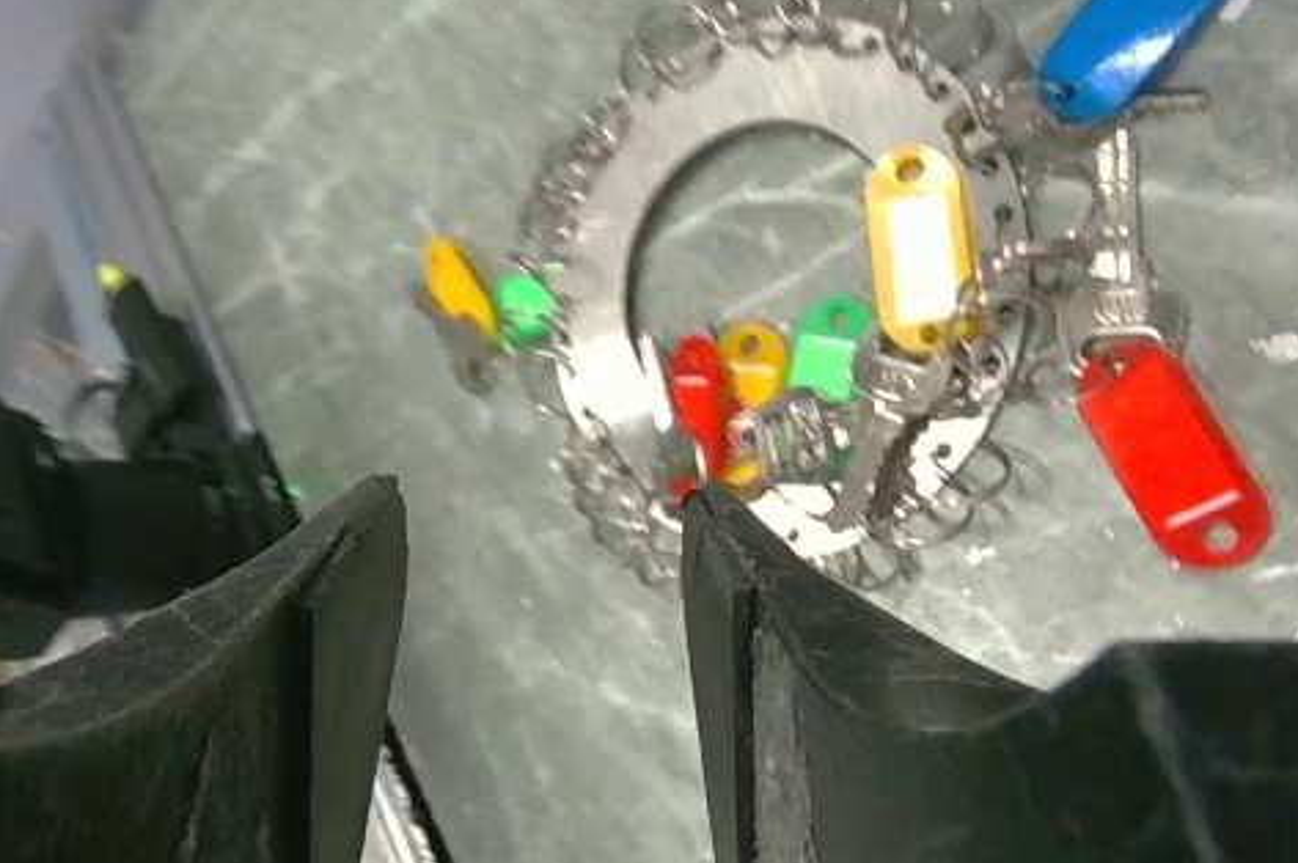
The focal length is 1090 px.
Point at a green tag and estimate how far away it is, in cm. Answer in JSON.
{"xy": [829, 331], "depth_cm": 27.1}
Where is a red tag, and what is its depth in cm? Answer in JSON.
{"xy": [1172, 454], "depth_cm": 21.5}
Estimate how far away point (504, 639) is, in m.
0.345
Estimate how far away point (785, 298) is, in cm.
28.4
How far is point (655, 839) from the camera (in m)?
0.301
